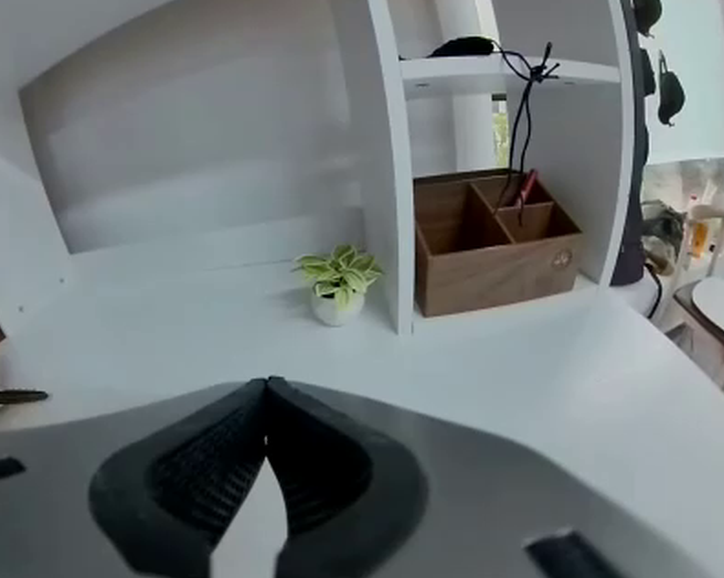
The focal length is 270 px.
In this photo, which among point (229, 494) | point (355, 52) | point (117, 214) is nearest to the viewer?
point (229, 494)

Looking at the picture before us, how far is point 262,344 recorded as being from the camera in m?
0.299

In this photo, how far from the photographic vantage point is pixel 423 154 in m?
0.523

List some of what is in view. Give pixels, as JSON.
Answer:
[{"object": "wooden box", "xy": [492, 244]}]

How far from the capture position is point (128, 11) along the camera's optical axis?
19.3cm

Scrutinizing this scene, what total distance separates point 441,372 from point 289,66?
0.533 m

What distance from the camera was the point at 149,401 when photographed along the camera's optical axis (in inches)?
8.62

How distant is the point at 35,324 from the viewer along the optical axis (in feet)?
0.954

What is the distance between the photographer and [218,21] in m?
0.316

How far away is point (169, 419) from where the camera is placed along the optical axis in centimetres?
20.1

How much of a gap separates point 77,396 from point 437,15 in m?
0.821

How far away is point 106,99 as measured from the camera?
326mm

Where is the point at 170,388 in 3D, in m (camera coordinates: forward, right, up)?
(0.236, -0.188, -0.112)

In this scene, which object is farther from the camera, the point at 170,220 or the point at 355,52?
the point at 170,220

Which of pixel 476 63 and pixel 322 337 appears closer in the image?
pixel 476 63

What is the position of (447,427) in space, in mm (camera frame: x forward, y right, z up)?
(213, 68, -105)

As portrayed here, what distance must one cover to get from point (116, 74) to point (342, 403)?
0.714 metres

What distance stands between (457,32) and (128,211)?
0.807 metres
